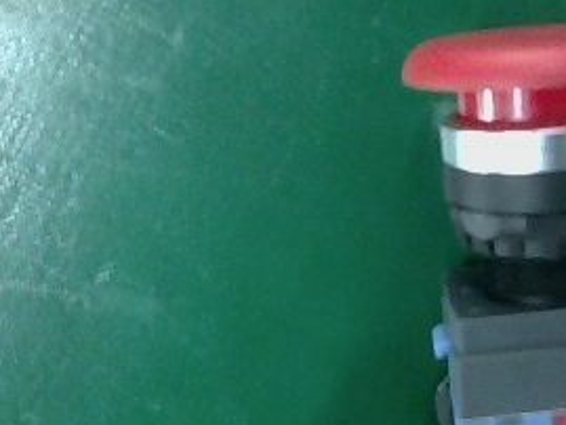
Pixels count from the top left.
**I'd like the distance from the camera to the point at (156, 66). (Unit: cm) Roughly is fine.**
16

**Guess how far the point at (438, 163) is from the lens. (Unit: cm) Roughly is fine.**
16

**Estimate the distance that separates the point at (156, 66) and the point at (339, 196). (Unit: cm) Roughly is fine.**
4

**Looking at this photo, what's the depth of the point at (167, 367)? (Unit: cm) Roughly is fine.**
17

